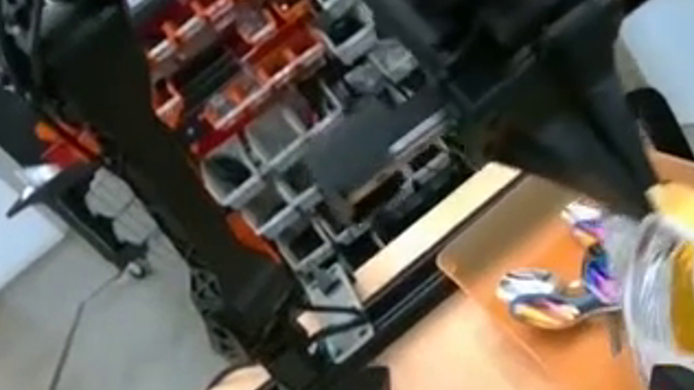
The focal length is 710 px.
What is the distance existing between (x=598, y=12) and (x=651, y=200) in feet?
0.235

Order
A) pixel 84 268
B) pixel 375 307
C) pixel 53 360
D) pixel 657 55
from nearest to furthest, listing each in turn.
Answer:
pixel 375 307 < pixel 657 55 < pixel 53 360 < pixel 84 268

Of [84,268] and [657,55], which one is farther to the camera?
[84,268]

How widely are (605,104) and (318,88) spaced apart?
2.107 m

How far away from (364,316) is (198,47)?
164.6 centimetres

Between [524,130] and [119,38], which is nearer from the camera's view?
[524,130]

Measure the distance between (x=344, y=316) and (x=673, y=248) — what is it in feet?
1.751

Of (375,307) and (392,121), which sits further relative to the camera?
(375,307)

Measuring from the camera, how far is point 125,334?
3958 millimetres

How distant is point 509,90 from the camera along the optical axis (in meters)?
0.248

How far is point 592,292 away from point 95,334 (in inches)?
164.19

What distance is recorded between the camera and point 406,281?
0.742m

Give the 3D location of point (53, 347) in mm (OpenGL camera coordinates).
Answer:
(-1808, -962, -4622)

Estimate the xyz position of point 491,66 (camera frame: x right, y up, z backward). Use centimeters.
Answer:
(5.3, 4.6, -25.9)

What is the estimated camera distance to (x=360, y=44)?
2262 millimetres

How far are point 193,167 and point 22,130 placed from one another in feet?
14.165

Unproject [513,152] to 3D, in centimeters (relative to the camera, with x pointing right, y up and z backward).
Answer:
(6.4, 1.6, -26.7)

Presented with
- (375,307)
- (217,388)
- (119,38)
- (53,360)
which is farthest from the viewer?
(53,360)

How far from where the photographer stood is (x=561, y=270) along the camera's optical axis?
60.2cm

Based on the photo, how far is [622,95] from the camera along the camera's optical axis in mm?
257

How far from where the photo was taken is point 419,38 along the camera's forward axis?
26.3 centimetres

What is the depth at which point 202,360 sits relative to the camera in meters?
3.035

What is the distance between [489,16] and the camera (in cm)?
25.5
